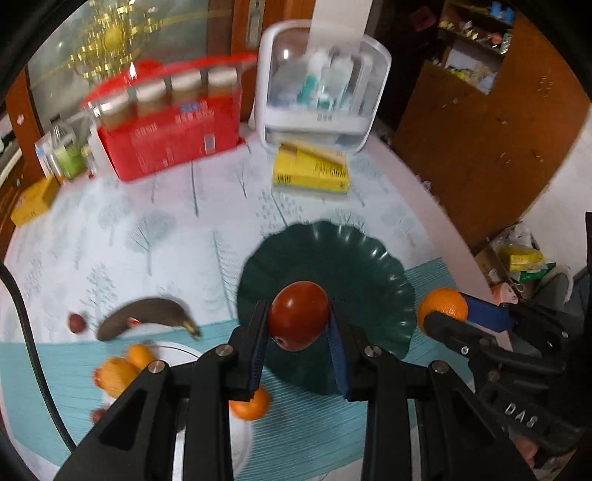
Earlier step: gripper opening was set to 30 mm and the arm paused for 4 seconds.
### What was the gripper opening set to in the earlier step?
The gripper opening was set to 30 mm.

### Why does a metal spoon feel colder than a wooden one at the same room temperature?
Metal conducts heat away from your hand faster than wood does.

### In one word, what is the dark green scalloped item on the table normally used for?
Serving

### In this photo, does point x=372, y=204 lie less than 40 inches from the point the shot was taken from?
Yes

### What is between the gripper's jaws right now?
The gripper is holding a shiny red tomato.

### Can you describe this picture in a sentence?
A gripper works above a table with a blue and white tree-patterned cloth, where there are plates, fruit, a red pack of jars and a clear-fronted case.

